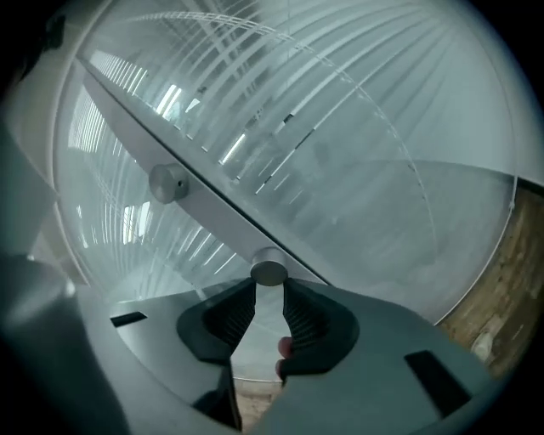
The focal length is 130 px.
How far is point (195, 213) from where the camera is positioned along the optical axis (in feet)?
0.363

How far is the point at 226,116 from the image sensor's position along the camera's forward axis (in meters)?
0.086

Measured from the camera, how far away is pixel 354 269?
0.401 ft

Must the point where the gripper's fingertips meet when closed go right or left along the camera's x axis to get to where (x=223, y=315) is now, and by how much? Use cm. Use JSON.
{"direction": "left", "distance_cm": 2.2}

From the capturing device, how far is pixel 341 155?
9.0 centimetres

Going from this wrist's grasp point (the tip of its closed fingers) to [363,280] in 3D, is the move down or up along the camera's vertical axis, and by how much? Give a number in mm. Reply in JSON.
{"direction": "down", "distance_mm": 27}

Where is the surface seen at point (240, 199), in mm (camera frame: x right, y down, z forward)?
(-28, -14, 114)

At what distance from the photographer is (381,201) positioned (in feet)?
0.318

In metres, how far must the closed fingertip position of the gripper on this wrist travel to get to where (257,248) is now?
0.025

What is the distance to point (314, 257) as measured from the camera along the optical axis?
0.124 m

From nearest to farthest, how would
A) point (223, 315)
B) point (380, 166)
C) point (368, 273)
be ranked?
1. point (223, 315)
2. point (380, 166)
3. point (368, 273)

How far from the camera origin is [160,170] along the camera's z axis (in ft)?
0.290

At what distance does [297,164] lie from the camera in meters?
0.096

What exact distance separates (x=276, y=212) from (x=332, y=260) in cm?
7.9

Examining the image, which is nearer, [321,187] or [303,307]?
[303,307]

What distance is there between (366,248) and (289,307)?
9.7cm

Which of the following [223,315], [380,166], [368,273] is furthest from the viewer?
[368,273]

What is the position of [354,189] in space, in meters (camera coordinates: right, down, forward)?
(0.071, -0.022, 0.097)

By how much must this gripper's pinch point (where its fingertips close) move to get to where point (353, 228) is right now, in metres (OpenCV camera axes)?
(0.084, -0.041, 0.002)

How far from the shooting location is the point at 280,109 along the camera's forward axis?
8.2 centimetres

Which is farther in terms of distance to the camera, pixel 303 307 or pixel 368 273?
pixel 368 273

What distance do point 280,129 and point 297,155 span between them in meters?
0.023

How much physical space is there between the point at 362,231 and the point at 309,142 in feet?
0.311

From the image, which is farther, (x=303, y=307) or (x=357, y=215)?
(x=357, y=215)

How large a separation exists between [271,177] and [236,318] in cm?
11.0

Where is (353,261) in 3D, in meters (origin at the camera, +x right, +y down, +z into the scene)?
(0.087, 0.049, 0.119)

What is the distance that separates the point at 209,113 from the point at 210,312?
142 millimetres
